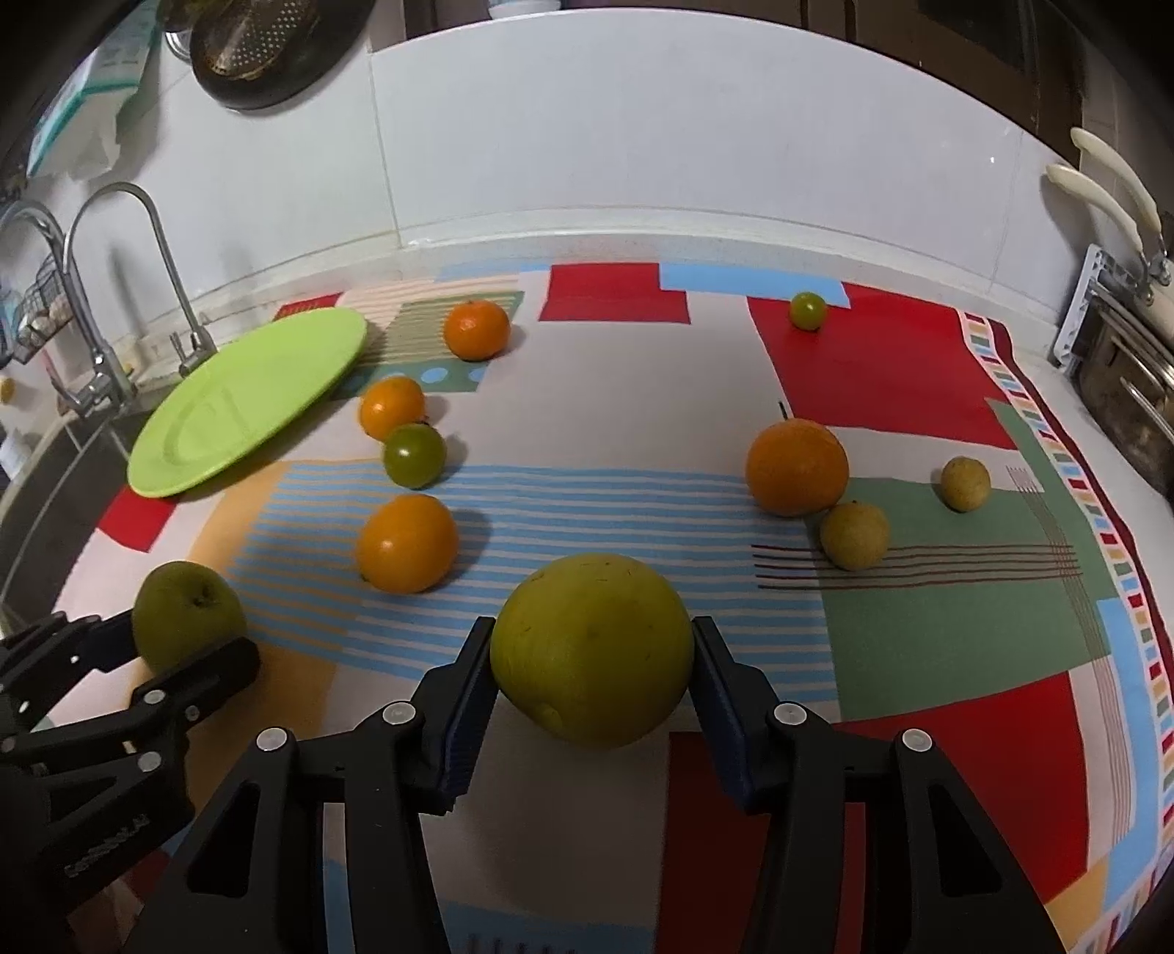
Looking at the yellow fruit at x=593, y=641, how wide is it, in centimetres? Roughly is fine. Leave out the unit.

4

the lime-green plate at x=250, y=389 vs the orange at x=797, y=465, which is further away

lime-green plate

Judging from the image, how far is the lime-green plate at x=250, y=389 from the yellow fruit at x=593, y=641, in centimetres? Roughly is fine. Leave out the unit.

33

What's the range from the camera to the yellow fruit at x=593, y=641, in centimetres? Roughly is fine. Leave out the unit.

9

